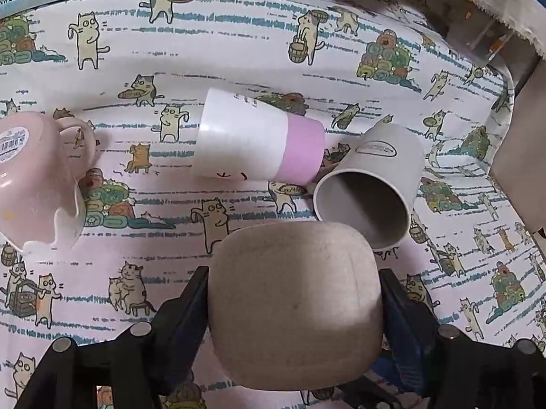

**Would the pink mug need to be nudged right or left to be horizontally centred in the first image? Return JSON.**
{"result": "right"}

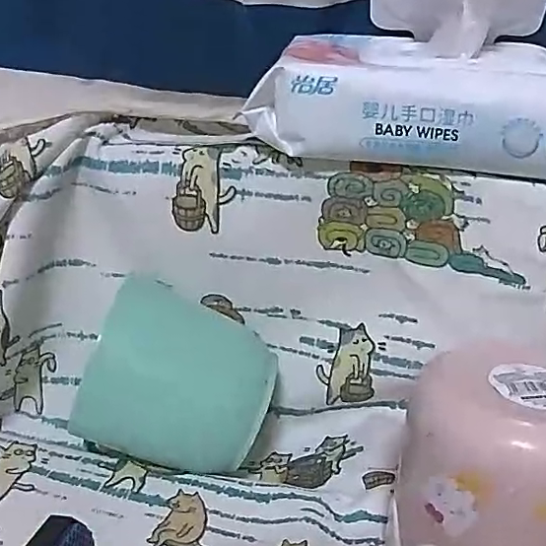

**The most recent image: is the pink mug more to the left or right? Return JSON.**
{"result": "right"}

